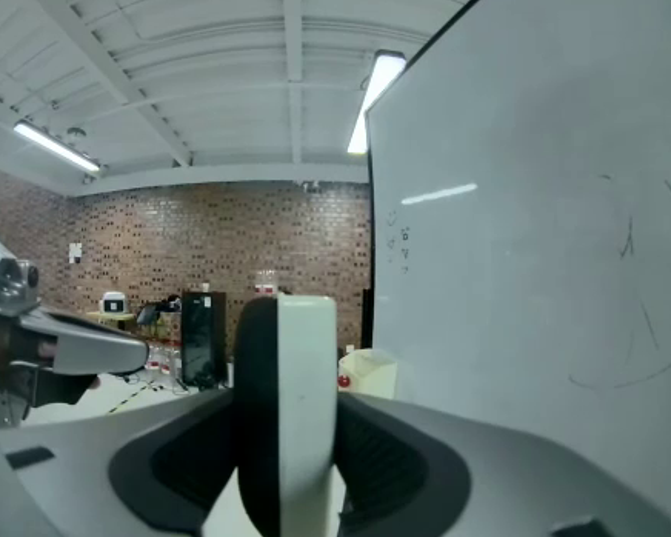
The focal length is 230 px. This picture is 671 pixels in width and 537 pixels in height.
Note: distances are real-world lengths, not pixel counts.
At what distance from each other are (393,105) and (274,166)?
2540mm

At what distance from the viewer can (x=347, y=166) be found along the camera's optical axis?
2.94 metres

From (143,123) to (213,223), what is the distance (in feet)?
4.59

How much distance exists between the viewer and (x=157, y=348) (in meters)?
1.98

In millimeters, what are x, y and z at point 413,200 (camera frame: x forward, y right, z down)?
(515, 178, -151)

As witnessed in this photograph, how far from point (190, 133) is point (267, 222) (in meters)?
1.46

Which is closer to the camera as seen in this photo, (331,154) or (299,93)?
(299,93)

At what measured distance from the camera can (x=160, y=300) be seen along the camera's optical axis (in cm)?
241.0

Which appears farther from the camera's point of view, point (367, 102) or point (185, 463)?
point (367, 102)

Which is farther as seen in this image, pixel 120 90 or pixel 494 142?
pixel 120 90

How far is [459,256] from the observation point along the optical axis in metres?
0.41

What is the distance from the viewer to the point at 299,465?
3.06 inches

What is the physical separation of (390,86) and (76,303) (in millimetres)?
4411

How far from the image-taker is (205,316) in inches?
83.54

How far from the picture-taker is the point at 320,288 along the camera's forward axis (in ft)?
9.03

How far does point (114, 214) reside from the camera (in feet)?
7.77

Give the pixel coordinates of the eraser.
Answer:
[299,405]

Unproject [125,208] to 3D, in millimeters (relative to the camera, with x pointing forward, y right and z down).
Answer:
(2405, -2907, -883)
